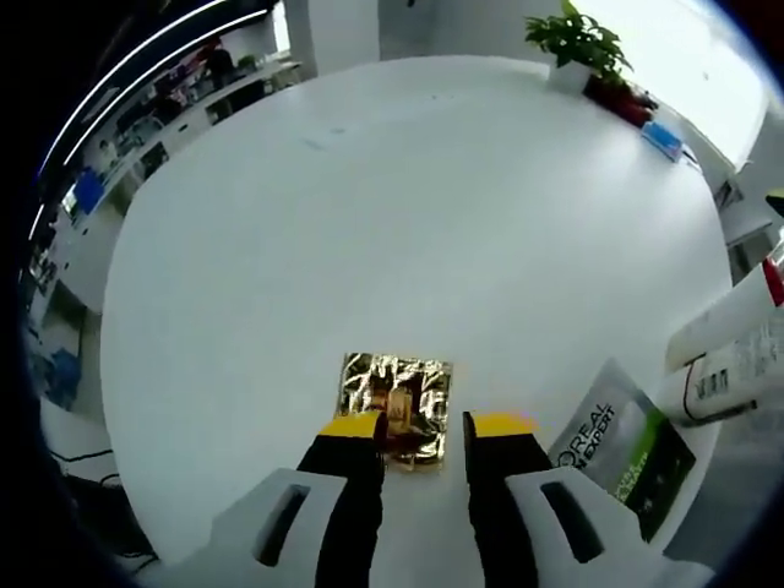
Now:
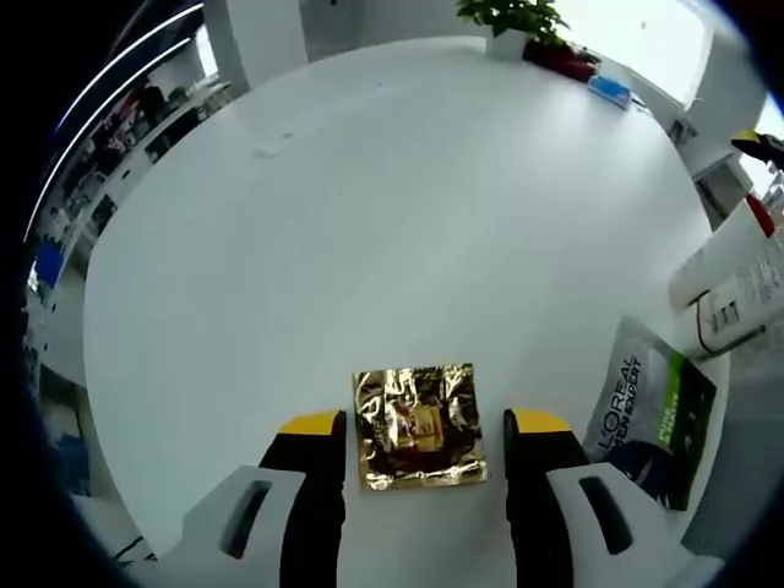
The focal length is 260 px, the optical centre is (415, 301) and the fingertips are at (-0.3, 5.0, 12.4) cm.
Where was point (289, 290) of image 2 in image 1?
[311, 271]
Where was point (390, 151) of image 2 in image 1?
[432, 164]
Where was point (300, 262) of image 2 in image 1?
[326, 249]
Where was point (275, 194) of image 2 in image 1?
[318, 182]
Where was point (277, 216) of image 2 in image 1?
[316, 203]
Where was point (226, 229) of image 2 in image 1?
[267, 205]
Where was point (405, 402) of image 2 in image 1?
[384, 386]
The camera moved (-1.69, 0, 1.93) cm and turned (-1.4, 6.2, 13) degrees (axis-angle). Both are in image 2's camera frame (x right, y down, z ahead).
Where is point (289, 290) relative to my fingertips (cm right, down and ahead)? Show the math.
Match in image 1: (311, 271)
Lens distortion: too large to triangulate
Depth by eye ≈ 15.1 cm
Right of the camera ≈ -8.0 cm
Down from the camera ≈ -0.7 cm
Offset = (right, down, depth) - fingertips = (-8.0, -0.7, 15.1) - (-0.3, 5.0, 12.4) = (-7.7, -5.7, 2.7) cm
Would the fingertips close on that exact spot? no
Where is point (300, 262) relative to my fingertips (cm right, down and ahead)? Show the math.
Match in image 1: (326, 249)
Lens distortion: too large to triangulate
Depth by eye ≈ 16.0 cm
Right of the camera ≈ -7.7 cm
Down from the camera ≈ -2.6 cm
Offset = (right, down, depth) - fingertips = (-7.7, -2.6, 16.0) - (-0.3, 5.0, 12.4) = (-7.4, -7.6, 3.6) cm
Would the fingertips close on that exact spot? no
